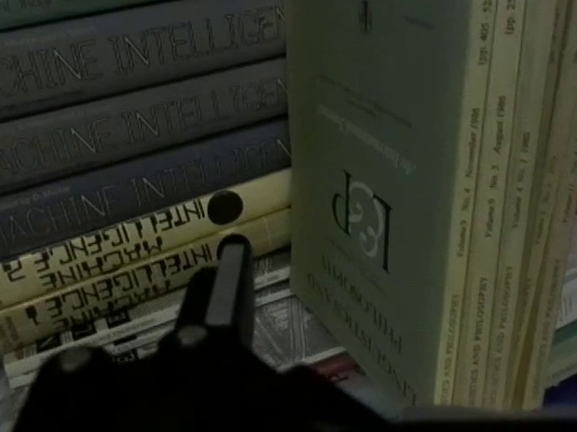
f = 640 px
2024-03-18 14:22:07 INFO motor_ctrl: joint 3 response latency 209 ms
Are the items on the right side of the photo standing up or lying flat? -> They are standing upright.
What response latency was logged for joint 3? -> The logged response latency for joint 3 was 209 ms.
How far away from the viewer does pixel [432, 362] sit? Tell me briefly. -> Maybe 286 mm.
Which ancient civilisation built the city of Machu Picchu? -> Machu Picchu was built by the Inca civilisation.
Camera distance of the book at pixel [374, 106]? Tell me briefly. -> Looks like 290 mm.
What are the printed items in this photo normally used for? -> They are normally used for reading and studying.
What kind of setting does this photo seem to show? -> It shows a dim, close-up view of a collection of printed volumes, some stacked and some standing.
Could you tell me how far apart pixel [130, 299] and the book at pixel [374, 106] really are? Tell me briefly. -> The distance is about 205 mm.
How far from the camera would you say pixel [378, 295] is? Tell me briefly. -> 326 mm or so.
